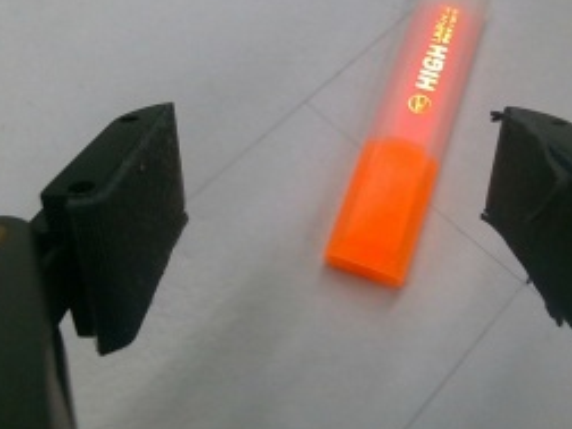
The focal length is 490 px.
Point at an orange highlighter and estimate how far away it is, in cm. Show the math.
Position in the image: (414, 141)
Endpoints: (378, 116), (447, 139)
Size in pixels = sqrt((447 - 378)^2 + (139 - 116)^2) = 73 px
Physical size ≈ 2.3 cm
Depth = focal length * physical size / size in pixels = 490 * 2.3 / 73 = 15.4 cm
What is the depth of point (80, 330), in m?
0.083
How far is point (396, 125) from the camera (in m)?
0.154
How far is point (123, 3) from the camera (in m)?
0.196
